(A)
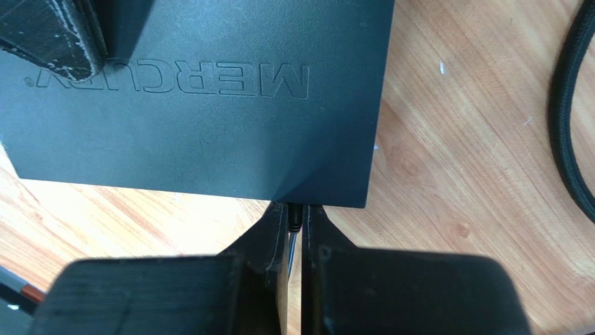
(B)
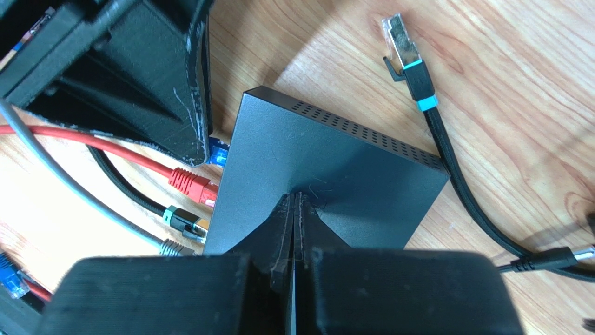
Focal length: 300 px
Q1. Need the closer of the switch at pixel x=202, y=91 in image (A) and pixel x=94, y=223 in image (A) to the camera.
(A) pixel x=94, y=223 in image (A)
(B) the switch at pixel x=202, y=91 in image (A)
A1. B

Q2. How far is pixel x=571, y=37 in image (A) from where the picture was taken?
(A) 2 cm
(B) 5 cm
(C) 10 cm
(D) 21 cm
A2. C

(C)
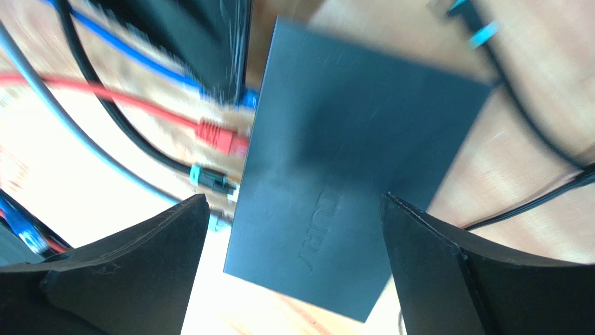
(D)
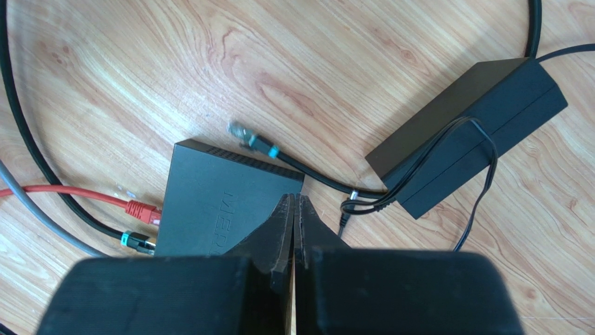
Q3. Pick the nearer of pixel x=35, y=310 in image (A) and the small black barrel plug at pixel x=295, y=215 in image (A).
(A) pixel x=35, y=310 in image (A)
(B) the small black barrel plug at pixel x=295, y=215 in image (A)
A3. B

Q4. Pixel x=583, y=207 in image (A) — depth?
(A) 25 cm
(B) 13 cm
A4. B

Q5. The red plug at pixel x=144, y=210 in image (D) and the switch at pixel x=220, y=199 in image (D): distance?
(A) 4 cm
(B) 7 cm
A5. B

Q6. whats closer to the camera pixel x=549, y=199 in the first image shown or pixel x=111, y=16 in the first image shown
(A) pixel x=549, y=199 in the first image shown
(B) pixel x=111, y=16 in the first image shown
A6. B

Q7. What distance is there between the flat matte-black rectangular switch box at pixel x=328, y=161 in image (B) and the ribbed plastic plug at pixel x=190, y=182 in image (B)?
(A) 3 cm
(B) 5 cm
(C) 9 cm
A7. C

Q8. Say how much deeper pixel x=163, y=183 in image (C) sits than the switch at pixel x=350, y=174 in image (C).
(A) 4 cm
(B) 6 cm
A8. B

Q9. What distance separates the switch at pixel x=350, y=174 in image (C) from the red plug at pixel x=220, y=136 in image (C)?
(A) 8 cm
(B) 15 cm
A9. A

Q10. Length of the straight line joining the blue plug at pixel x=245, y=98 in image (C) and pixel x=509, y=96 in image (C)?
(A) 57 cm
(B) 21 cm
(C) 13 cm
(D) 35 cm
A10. C

